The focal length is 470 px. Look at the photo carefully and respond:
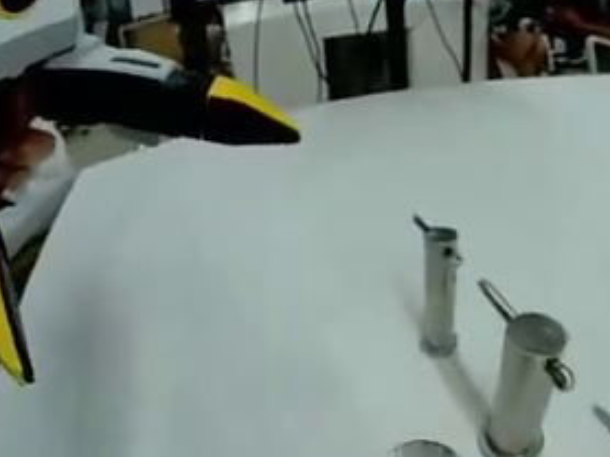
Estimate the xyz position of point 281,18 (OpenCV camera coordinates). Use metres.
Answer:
(-0.129, -0.881, 1.822)

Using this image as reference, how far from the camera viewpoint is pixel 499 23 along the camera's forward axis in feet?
6.646

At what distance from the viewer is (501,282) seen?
0.787 feet

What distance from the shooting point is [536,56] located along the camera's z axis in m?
1.869

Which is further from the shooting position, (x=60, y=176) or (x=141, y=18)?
(x=141, y=18)

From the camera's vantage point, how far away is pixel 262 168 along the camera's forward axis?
1.372 feet

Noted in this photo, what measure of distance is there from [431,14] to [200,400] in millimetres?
1960

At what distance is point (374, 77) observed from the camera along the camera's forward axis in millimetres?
2239

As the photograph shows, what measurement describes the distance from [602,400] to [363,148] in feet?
1.020

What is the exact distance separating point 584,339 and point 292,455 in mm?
150

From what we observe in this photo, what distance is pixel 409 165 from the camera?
38.1cm

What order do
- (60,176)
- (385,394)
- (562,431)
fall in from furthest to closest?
1. (60,176)
2. (385,394)
3. (562,431)

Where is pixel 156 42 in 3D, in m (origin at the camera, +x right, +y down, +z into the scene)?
(-1.578, -1.895, 4.339)

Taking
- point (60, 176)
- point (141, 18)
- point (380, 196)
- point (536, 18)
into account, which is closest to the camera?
point (380, 196)

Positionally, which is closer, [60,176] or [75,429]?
[75,429]

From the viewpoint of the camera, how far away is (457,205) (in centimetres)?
31.6

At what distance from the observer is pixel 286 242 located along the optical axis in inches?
12.08

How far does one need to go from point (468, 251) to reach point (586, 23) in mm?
2372

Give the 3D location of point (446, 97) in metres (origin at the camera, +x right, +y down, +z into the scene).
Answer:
(0.166, -0.163, 0.533)

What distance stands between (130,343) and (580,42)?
2.388 metres

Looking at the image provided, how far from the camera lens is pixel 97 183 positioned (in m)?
0.469

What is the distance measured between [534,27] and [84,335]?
232.0cm

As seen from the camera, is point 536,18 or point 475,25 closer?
point 475,25
